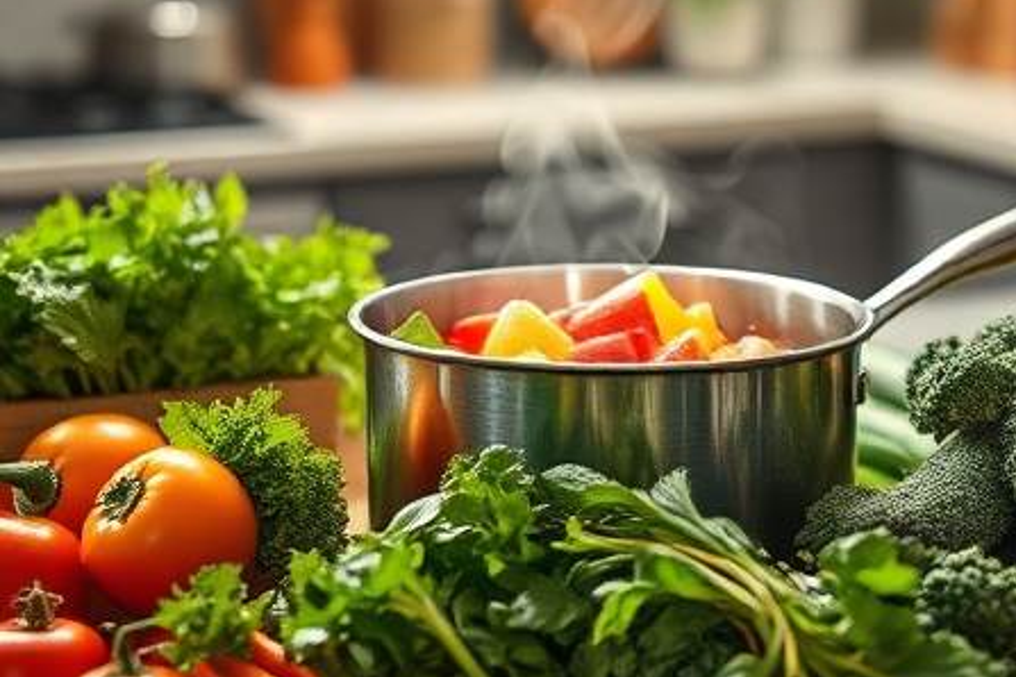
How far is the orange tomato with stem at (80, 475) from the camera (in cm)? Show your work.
Endpoints: (0, 514), (162, 437)
True size ≈ 7.3 cm
Size in pixels = √((162 − 0)² + (514 − 437)²) = 179 px
Focal length ≈ 3620 px
Depth = focal length × true size / size in pixels = 3620 × 7.3 / 179 = 147.6 cm
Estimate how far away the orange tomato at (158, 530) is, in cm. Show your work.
Endpoints: (82, 564), (244, 488)
True size ≈ 6.9 cm
Size in pixels = √((244 − 82)² + (564 − 488)²) = 179 px
Depth = focal length × true size / size in pixels = 3620 × 6.9 / 179 = 139.5 cm
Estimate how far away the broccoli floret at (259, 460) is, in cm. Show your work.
Endpoints: (165, 401), (283, 576)
True size ≈ 8.4 cm
Size in pixels = √((283 − 165)² + (576 − 401)²) = 211 px
Depth = focal length × true size / size in pixels = 3620 × 8.4 / 211 = 144.1 cm
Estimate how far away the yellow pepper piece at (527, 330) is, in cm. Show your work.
Endpoints: (484, 342), (574, 345)
True size ≈ 3.6 cm
Size in pixels = √((574 − 484)² + (345 − 342)²) = 90 px
Depth = focal length × true size / size in pixels = 3620 × 3.6 / 90 = 144.8 cm
